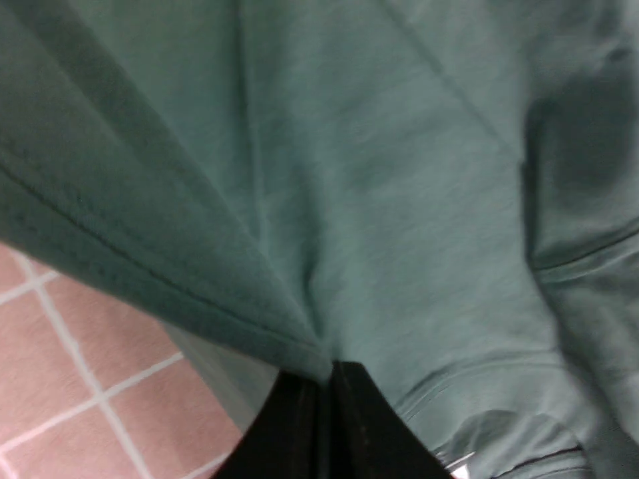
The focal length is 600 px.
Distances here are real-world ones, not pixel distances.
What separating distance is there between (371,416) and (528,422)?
0.24m

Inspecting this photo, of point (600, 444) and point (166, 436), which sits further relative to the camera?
point (600, 444)

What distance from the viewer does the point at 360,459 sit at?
3.14 inches

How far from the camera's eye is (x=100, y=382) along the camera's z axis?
9.23 inches

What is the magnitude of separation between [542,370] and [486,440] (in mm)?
43

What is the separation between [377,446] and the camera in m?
0.08

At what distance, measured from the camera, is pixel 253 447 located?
0.08 m

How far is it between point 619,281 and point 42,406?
0.817 feet

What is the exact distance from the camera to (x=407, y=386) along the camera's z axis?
273mm

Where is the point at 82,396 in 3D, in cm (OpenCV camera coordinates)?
(-9.3, 6.2, 23.4)

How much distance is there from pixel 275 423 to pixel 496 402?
0.23 m

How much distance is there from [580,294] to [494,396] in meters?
0.06

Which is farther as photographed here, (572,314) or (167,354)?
(572,314)

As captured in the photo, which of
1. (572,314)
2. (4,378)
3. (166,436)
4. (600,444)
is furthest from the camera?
(600,444)

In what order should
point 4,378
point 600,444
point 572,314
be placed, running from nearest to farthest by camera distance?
point 4,378 → point 572,314 → point 600,444

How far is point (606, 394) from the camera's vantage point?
306 mm

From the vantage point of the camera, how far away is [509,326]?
0.931 ft

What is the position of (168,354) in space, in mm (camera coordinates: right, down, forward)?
(-61, 46, 240)

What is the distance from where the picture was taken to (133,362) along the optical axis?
0.24m

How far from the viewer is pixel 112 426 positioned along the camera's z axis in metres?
0.24

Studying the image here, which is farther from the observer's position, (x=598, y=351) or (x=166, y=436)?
(x=598, y=351)

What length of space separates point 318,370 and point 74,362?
15.4 cm

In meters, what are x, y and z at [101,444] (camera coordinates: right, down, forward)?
(-0.088, 0.083, 0.241)
